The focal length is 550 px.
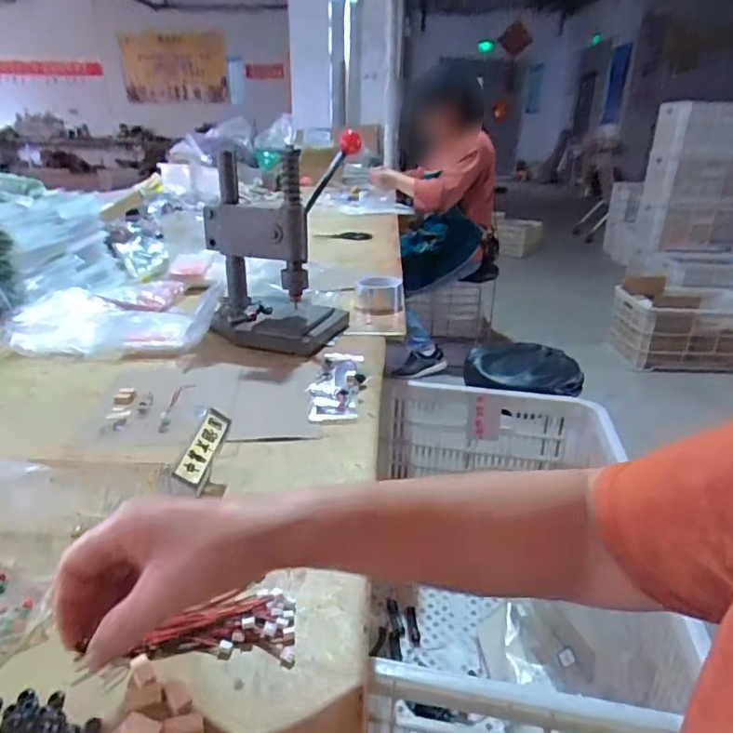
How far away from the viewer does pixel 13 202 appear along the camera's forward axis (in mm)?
998

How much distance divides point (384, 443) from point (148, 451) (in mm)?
529

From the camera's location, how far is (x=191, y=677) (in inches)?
13.85

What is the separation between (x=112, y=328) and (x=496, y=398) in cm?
67.3

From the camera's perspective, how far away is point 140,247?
57.08 inches

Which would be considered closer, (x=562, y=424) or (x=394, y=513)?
(x=394, y=513)

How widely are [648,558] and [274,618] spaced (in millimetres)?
250

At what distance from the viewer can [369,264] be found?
156.5cm

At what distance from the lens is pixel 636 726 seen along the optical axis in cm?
43.5

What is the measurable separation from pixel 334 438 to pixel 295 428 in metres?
0.051

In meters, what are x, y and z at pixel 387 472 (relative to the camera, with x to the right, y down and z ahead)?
(0.040, 0.204, 1.068)

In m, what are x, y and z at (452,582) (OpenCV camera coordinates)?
(0.057, 0.142, 0.364)

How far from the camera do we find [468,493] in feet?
1.206

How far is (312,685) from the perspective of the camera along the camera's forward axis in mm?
355

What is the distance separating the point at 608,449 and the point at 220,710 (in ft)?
2.740

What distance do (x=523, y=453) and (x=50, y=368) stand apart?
2.577 feet

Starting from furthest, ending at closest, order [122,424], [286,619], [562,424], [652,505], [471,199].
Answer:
[471,199] > [562,424] > [122,424] > [286,619] > [652,505]

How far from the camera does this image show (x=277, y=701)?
342mm

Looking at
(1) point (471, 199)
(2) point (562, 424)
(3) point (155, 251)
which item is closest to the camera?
(2) point (562, 424)

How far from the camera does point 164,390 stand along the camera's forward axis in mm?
740

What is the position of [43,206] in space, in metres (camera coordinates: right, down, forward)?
(-0.628, -0.310, 1.075)

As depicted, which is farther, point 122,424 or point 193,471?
point 122,424

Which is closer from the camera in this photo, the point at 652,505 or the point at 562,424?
the point at 652,505
